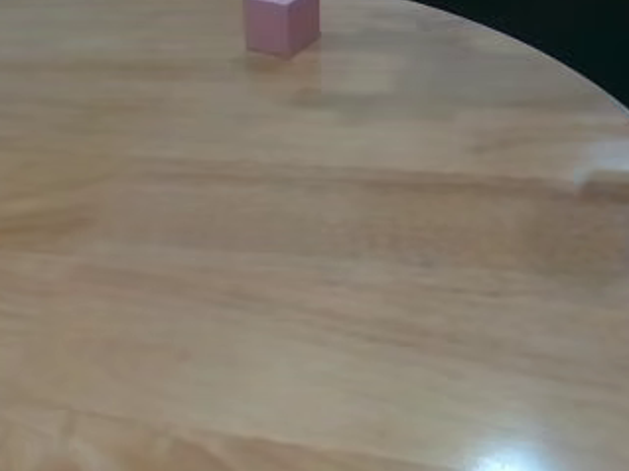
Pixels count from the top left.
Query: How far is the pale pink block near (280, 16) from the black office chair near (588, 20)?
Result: about 36.5 inches
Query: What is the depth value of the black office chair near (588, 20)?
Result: about 48.6 inches
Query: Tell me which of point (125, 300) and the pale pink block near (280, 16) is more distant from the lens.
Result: the pale pink block near (280, 16)
